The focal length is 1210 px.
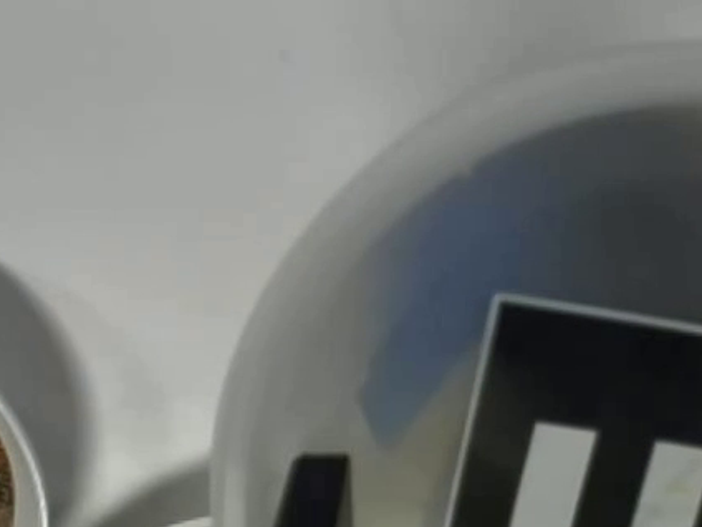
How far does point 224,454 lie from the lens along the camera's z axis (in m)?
0.238

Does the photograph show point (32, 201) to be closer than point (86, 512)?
Yes

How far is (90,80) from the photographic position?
0.729 ft

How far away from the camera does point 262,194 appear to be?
0.741 feet

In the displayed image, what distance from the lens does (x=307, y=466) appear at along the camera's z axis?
0.493 ft

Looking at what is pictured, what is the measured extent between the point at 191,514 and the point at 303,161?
79 mm

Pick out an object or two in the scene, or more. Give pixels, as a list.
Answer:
- square black-and-white marker [681,504]

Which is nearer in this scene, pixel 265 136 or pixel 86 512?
pixel 265 136

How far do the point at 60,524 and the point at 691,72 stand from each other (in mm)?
154

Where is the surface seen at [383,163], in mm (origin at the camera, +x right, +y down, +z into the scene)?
(6, -18, 221)

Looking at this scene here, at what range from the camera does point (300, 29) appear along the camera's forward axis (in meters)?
0.216

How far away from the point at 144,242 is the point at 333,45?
0.169ft

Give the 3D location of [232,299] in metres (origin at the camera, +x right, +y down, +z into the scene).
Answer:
(-0.022, 0.007, 0.233)

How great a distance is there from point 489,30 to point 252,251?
59 mm

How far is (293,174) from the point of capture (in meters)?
0.224

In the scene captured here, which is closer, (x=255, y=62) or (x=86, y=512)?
(x=255, y=62)

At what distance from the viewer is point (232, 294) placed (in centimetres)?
23.3

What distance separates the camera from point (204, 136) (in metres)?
0.223
